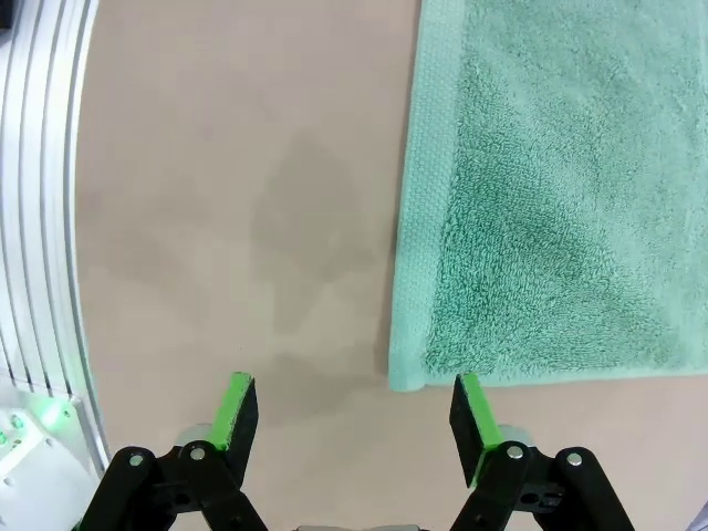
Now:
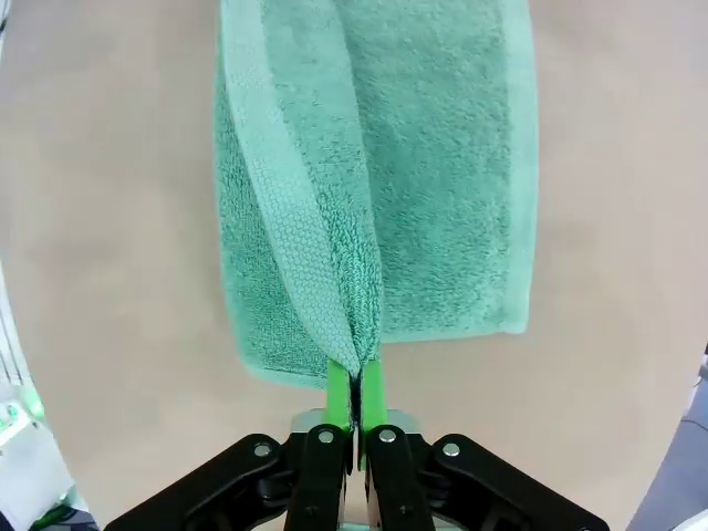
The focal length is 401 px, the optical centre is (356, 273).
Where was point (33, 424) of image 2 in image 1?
[46, 441]
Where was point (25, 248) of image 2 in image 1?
[130, 230]
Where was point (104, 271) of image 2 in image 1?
[300, 289]
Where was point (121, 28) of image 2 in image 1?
out of view
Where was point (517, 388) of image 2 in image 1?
[675, 427]
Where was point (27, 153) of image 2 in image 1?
[162, 68]
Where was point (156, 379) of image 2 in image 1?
[343, 440]
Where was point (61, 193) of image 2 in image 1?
[233, 148]
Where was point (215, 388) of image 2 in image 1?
[426, 448]
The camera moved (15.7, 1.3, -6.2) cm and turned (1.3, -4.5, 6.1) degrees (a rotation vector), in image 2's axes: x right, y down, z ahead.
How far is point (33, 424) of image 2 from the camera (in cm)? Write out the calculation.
Same point in image 1: (46, 441)
Lens distortion: too large to triangulate
Estimated depth ≈ 39.4 cm
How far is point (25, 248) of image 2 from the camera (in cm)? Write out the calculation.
Same point in image 1: (130, 230)
Lens distortion: too large to triangulate
Estimated depth ≈ 22.2 cm
